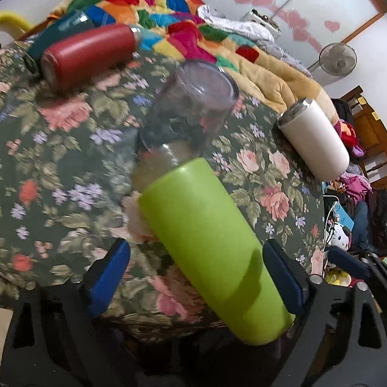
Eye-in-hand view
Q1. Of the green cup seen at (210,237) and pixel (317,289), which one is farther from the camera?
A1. the green cup seen at (210,237)

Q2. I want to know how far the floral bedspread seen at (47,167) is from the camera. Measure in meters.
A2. about 0.124 m

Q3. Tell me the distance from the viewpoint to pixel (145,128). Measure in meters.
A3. about 0.158 m

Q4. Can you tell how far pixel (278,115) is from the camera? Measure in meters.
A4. about 0.289 m

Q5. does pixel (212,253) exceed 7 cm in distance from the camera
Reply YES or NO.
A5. YES

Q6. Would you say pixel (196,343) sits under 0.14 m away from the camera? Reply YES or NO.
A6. NO

